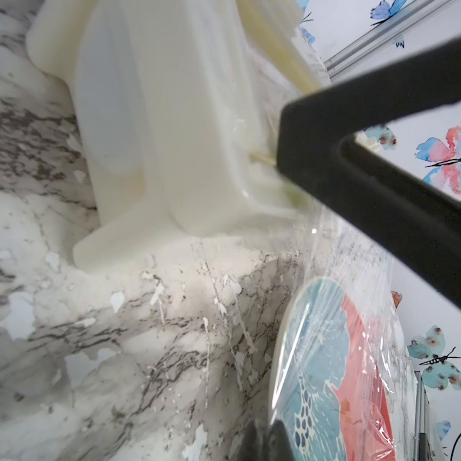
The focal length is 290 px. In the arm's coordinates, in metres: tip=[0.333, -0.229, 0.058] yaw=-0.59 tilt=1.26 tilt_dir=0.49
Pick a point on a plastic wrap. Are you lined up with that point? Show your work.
Plastic wrap: at (343, 388)
Spot straight below the gripper: (165, 436)
Error right in the picture ~ 0.170 m
Error up in the picture ~ 0.037 m
Picture right, in the arm's axes = (cos(yaw), sin(yaw)) = (cos(-0.59), sin(-0.59)) = (0.831, -0.556)
Picture up, in the arm's axes = (-sin(yaw), cos(yaw)) = (0.556, 0.831)
Move = error right * picture right + error up * picture up = 0.170 * (0.831, -0.556) + 0.037 * (0.556, 0.831) = (0.162, -0.064) m
Target = tip + move = (0.333, -0.229) + (0.162, -0.064) = (0.495, -0.293) m
Length of the move = sqrt(0.162**2 + (-0.064)**2) = 0.174 m
Lined up (within 0.02 m)? 0.174 >= 0.02, so no
